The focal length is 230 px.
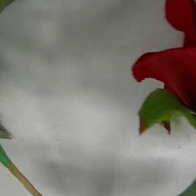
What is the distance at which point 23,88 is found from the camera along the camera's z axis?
11.2 centimetres

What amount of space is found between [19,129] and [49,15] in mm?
65

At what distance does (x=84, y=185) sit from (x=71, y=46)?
0.088m

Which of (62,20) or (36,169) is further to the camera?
(36,169)

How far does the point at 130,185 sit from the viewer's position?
0.138 metres

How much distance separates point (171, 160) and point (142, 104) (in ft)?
0.127

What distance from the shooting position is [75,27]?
0.094 metres

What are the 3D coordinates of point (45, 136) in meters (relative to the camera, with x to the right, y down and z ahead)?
(-0.029, 0.021, 0.125)

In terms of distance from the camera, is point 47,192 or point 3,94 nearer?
point 3,94

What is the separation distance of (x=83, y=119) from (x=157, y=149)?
4.2 cm

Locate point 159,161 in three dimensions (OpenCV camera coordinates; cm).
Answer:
(3.3, 3.4, 12.6)

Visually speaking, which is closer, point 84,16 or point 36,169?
point 84,16

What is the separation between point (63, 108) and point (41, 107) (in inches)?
0.45

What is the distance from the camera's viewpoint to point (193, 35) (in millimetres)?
87

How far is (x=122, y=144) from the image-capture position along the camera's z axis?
0.403ft

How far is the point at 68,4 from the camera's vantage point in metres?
0.089

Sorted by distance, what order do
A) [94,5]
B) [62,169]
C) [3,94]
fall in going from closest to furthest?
1. [94,5]
2. [3,94]
3. [62,169]

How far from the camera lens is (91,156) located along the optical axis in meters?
0.130

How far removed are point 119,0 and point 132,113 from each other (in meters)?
0.053

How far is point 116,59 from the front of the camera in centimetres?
10.0

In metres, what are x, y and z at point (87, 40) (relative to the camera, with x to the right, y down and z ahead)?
(-0.005, -0.025, 0.096)

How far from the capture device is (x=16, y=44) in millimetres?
100

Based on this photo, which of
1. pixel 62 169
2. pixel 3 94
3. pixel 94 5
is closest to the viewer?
pixel 94 5
